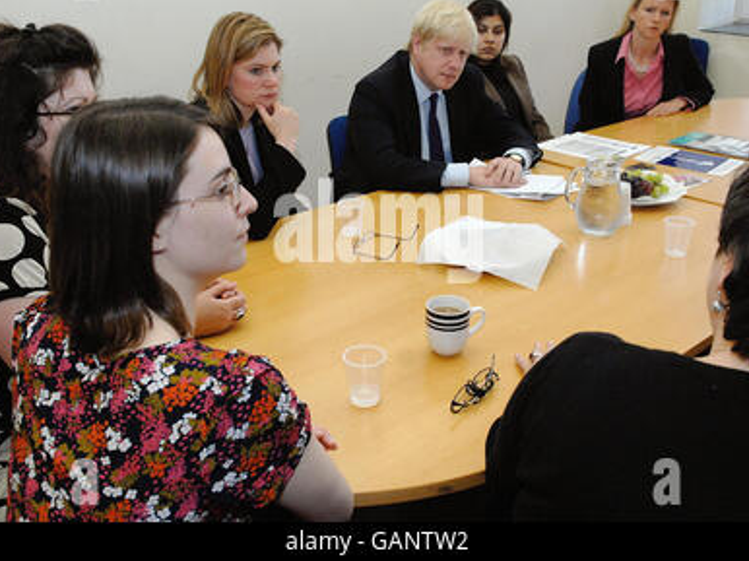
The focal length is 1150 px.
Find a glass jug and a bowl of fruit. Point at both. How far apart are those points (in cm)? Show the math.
Glass jug: at (598, 197), depth ≈ 253.2 cm
Bowl of fruit: at (652, 187), depth ≈ 277.0 cm
Difference in the image plane ≈ 18.0 cm
Depth difference = 277.0 - 253.2 = 23.8 cm
Total distance = √(difference in the image plane² + depth difference²) = √(18.0² + 23.8²) = 29.8 cm
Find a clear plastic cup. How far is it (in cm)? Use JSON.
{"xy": [363, 373], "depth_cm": 192.1}
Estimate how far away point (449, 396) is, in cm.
195.1
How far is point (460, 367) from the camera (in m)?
2.030
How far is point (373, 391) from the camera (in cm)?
193.9
